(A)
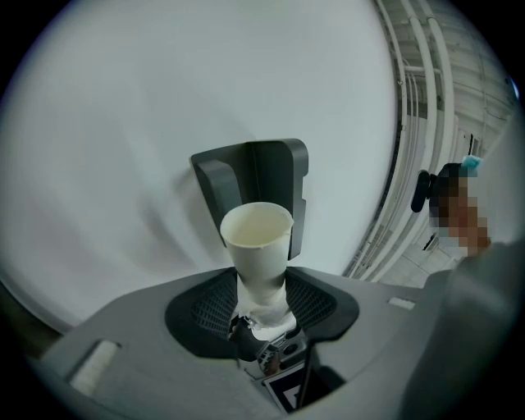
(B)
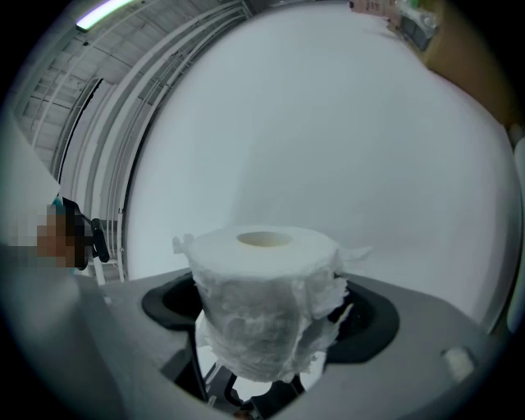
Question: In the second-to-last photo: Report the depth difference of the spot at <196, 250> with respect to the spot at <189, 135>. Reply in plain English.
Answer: The spot at <196, 250> is 7.1 cm farther back.

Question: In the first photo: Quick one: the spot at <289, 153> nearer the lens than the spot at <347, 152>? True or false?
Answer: true

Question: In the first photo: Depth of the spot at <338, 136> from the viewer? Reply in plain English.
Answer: Maybe 27.2 cm.

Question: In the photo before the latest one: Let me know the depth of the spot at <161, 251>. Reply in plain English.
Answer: Estimated at 16.5 cm.

